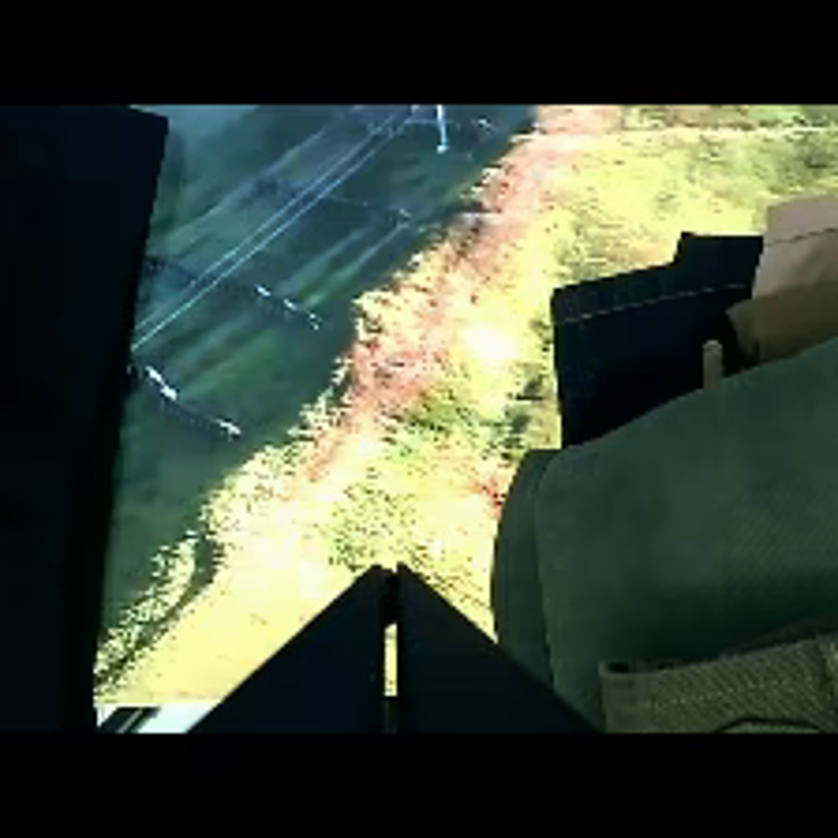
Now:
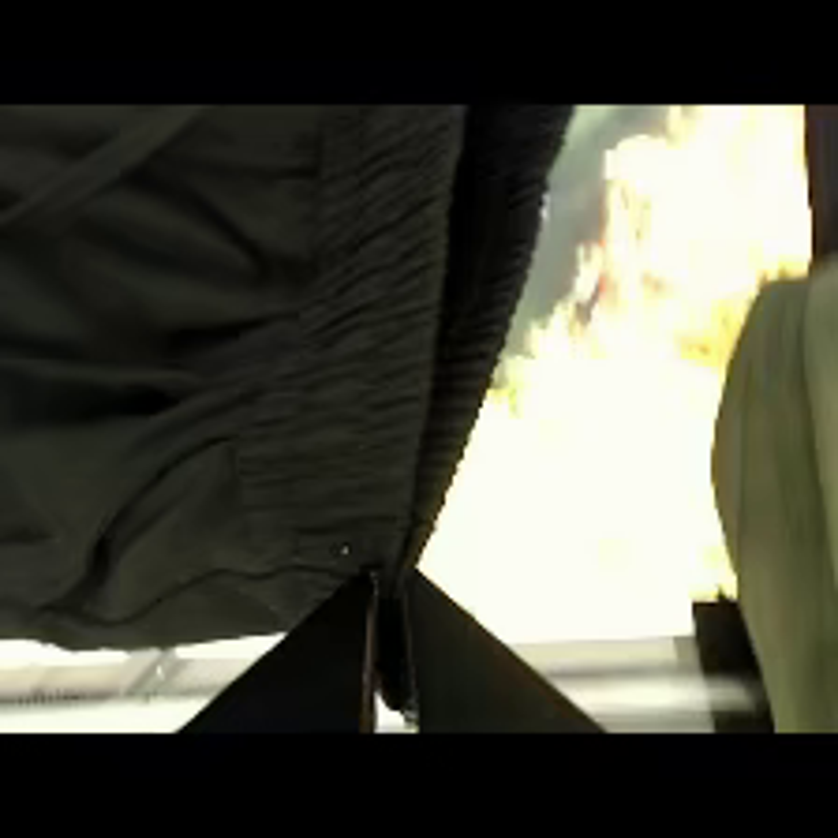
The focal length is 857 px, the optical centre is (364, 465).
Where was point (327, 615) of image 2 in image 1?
on the gripper
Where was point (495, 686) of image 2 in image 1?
on the gripper
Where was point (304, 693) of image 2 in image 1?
on the gripper
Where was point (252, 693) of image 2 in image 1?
on the gripper
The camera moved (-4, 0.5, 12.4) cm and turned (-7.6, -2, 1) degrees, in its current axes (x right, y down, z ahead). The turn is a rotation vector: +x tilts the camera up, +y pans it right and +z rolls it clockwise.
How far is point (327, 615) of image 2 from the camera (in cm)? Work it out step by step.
Same point in image 1: it moves with the camera, so can't triangulate
Depth by eye: about 13.8 cm
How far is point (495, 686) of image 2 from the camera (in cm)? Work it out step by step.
Same point in image 1: it moves with the camera, so can't triangulate
Depth by eye: about 11.4 cm
